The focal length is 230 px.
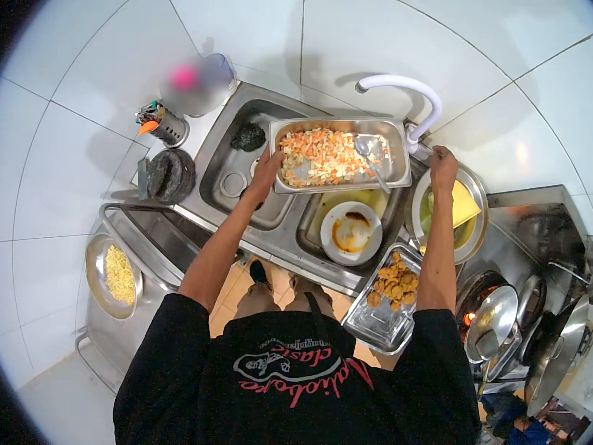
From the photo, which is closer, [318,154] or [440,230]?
[440,230]

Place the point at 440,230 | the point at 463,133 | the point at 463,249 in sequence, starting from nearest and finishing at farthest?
the point at 440,230
the point at 463,133
the point at 463,249

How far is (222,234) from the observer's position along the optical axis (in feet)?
1.29

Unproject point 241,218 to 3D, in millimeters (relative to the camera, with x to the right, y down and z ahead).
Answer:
(-105, -8, 429)

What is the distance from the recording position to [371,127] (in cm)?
55.2

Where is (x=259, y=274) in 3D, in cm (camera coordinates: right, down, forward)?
(-24.0, 33.0, 140.9)

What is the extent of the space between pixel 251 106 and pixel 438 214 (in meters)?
0.76

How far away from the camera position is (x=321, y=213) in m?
0.83

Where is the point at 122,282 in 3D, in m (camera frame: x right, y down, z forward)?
(-0.645, 0.216, 0.630)

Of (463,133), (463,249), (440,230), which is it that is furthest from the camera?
(463,249)

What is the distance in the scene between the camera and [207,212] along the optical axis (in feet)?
2.34

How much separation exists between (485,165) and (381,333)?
66.0 centimetres

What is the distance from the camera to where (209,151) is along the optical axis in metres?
0.71

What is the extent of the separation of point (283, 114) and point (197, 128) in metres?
0.34

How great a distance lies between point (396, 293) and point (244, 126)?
80.0 centimetres

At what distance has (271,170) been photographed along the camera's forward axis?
0.46 meters

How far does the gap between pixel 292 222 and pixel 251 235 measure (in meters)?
0.14

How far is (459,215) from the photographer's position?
547 millimetres

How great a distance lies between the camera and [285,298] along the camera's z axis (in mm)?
1400

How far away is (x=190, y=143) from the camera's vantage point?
70.6cm

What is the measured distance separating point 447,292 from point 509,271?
2.454ft

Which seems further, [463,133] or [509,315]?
[509,315]
